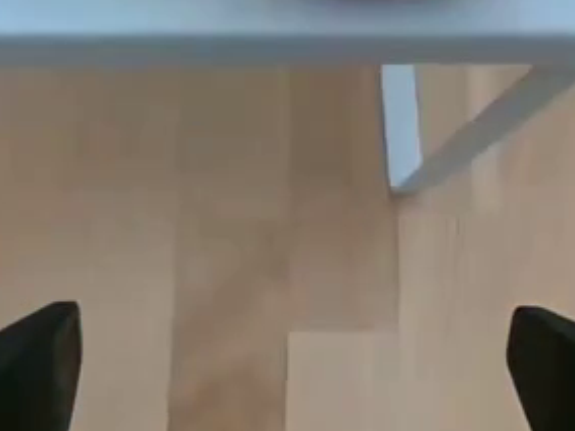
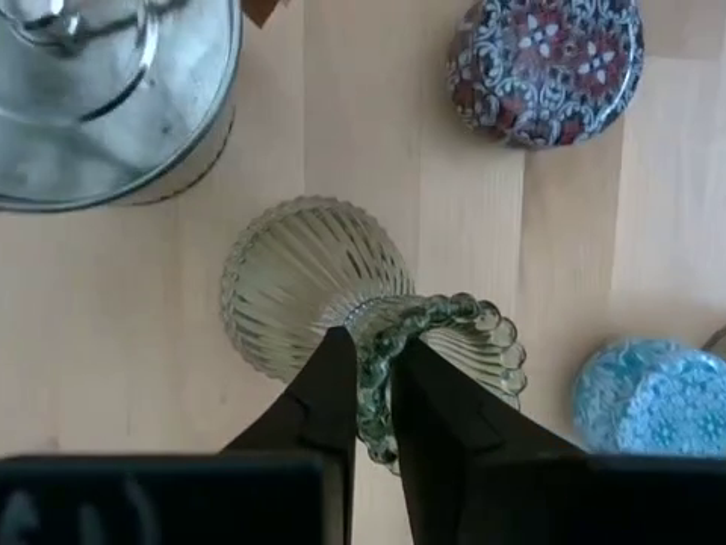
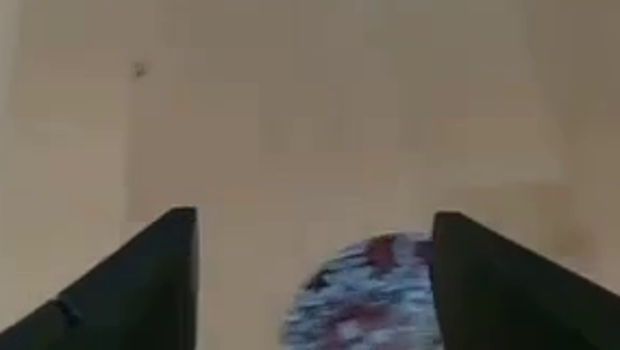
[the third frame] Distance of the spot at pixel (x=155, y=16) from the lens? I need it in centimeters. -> 26.3 cm.
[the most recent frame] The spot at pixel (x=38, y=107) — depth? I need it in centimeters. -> 24.9 cm.
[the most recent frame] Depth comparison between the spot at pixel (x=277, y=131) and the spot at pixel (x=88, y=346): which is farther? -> The spot at pixel (x=277, y=131).
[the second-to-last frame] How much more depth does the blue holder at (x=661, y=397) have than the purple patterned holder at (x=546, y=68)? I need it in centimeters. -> 3.4 cm.
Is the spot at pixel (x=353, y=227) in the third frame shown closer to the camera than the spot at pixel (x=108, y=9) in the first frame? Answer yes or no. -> No.
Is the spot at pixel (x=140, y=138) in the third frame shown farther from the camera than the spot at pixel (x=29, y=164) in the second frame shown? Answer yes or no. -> Yes.
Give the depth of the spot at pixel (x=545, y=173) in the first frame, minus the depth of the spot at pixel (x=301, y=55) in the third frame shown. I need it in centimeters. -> 5.3 cm.
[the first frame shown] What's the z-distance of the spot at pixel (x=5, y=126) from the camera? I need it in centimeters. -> 27.5 cm.
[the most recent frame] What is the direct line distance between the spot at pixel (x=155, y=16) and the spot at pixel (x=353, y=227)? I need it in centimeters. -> 11.3 cm.
